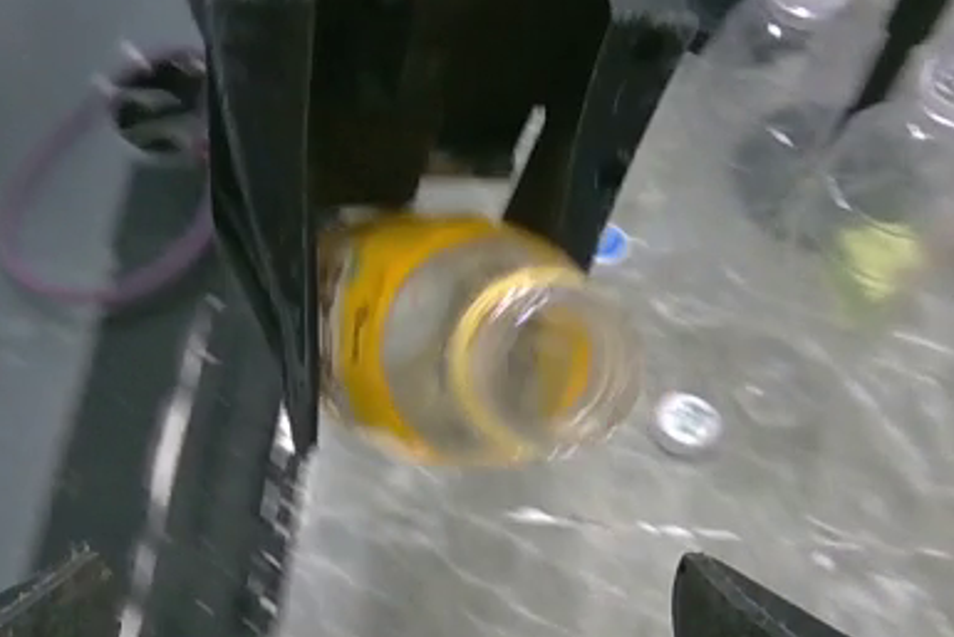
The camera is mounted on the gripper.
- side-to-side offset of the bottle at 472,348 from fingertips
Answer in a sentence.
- Centering the tool tip on the bottle at 472,348 calls for a sideways translation of 13 millimetres right.
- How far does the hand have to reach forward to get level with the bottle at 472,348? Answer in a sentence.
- The gripper's remaining advance to be level with the bottle at 472,348 is 38 millimetres.
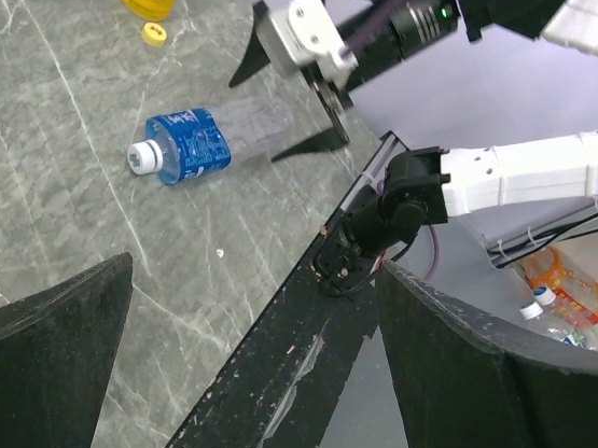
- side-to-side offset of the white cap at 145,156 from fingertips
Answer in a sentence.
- Centering the tool tip on the white cap at 145,156 calls for a sideways translation of 118 millimetres left.
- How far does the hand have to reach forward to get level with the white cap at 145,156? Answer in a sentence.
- The gripper's remaining advance to be level with the white cap at 145,156 is 223 millimetres.
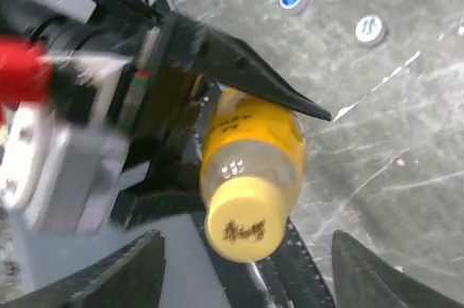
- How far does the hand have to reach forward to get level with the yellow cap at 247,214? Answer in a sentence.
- The gripper's remaining advance to be level with the yellow cap at 247,214 is 10 millimetres.
